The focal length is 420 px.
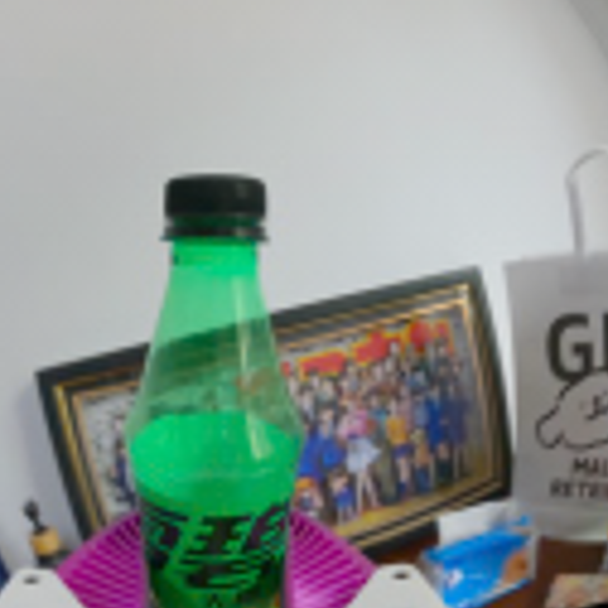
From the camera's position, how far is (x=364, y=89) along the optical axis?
1.989 feet

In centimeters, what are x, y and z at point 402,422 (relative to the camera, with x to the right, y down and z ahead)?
(13.8, 15.3, 54.3)

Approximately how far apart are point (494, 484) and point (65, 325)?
662mm

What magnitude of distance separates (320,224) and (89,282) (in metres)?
0.323

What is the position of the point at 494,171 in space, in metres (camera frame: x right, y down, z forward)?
(0.347, -0.236, 0.665)

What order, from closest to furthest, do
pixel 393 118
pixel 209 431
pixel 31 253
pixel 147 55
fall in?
pixel 209 431
pixel 31 253
pixel 147 55
pixel 393 118

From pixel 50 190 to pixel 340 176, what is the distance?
0.407 m

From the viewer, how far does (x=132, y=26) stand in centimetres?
52.0

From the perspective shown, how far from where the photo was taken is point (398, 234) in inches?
24.08

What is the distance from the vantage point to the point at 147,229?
0.523 m

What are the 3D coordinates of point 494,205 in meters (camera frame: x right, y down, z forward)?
(0.336, -0.173, 0.662)

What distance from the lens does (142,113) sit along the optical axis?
52.3 cm

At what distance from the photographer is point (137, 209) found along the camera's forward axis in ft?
1.707

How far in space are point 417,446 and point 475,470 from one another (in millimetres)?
116

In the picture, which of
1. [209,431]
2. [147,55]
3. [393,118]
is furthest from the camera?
[393,118]

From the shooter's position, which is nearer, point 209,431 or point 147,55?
point 209,431

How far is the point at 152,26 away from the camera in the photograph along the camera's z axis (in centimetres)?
52.7

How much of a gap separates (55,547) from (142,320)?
309mm

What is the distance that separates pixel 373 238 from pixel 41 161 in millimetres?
486

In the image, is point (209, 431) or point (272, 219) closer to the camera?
point (209, 431)

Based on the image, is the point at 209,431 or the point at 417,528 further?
the point at 417,528

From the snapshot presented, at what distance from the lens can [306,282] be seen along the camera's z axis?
575 millimetres

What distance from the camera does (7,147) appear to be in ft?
1.545
